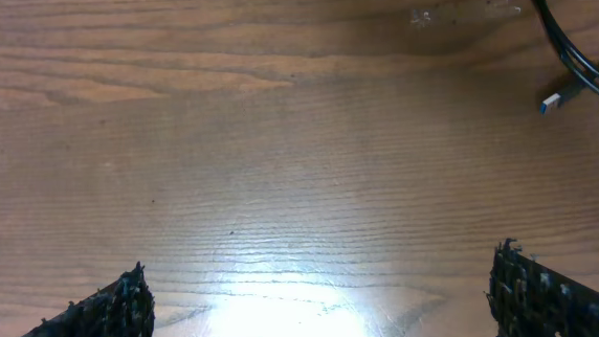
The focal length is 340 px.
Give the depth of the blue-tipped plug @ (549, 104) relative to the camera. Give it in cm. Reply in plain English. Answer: In camera coordinates, the blue-tipped plug @ (549, 104) has a depth of 24.6 centimeters.
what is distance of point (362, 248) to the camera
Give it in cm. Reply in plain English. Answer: The distance from the camera to point (362, 248) is 27.2 centimeters.
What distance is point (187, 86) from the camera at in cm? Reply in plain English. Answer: Along the camera's viewing axis, point (187, 86) is 28.0 centimeters out.
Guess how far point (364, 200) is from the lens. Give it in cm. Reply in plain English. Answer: The z-distance from the camera to point (364, 200) is 27.0 centimeters.
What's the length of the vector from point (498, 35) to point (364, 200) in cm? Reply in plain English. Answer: The direct distance between point (498, 35) and point (364, 200) works out to 16.4 centimeters.
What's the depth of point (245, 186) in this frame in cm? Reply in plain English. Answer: Relative to the camera, point (245, 186) sits at a depth of 27.9 centimeters.
